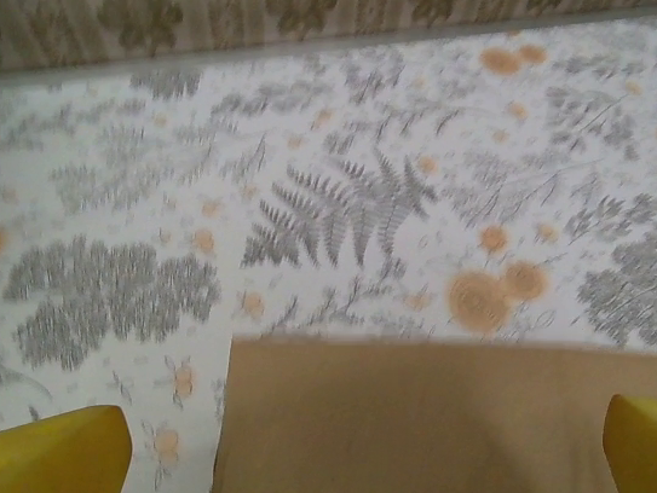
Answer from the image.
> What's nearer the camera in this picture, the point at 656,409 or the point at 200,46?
The point at 656,409.
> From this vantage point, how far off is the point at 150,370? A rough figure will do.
28 centimeters.
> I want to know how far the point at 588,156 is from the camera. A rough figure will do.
40 centimeters.
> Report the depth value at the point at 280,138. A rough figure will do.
38 centimeters.
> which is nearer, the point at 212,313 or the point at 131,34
The point at 212,313.
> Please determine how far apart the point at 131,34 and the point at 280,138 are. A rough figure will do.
17 centimeters.
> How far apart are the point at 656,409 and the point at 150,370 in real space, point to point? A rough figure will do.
27 centimeters.
